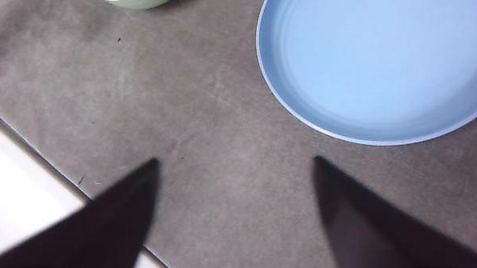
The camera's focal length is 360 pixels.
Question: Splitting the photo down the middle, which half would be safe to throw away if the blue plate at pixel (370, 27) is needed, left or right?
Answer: left

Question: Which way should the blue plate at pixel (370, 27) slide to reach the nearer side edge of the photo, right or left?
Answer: right

